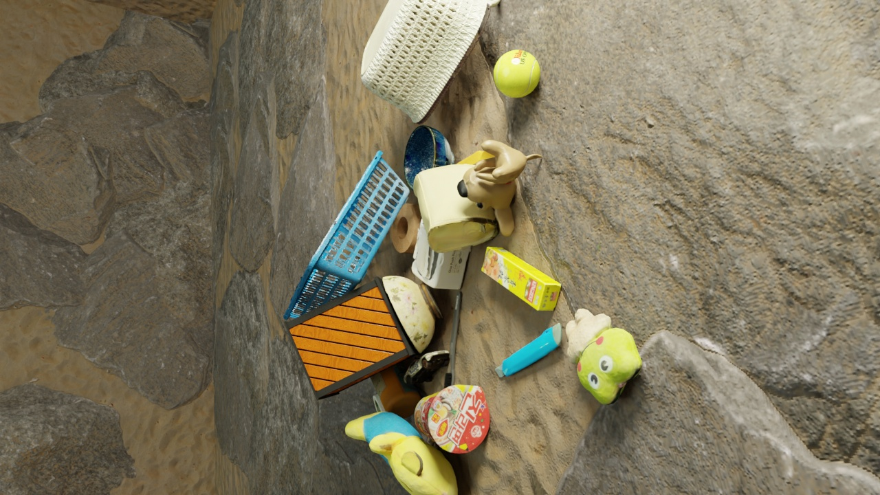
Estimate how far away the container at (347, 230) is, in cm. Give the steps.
Edge pixels: (385, 160), (286, 320)
Physical size ≈ 35.5 cm
Size in pixels = sqrt((385 - 286)^2 + (320 - 160)^2) = 188 px
Focal length ≈ 630 px
Distance = focal length * physical size / size in pixels = 630 * 35.5 / 188 = 119.0 cm
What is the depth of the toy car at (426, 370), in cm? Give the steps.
Edge pixels: (407, 384), (447, 350)
Physical size ≈ 9.0 cm
Size in pixels = sqrt((447 - 407)^2 + (384 - 350)^2) = 52 px
Distance = focal length * physical size / size in pixels = 630 * 9.0 / 52 = 109.0 cm
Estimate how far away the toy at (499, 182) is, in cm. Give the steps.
Edge pixels: (535, 153), (503, 235)
Physical size ≈ 12.5 cm
Size in pixels = sqrt((535 - 503)^2 + (235 - 153)^2) = 88 px
Distance = focal length * physical size / size in pixels = 630 * 12.5 / 88 = 89.5 cm
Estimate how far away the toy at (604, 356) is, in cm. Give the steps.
Edge pixels: (566, 324), (633, 378)
Physical size ≈ 10.1 cm
Size in pixels = sqrt((633 - 566)^2 + (378 - 324)^2) = 86 px
Distance = focal length * physical size / size in pixels = 630 * 10.1 / 86 = 74.0 cm
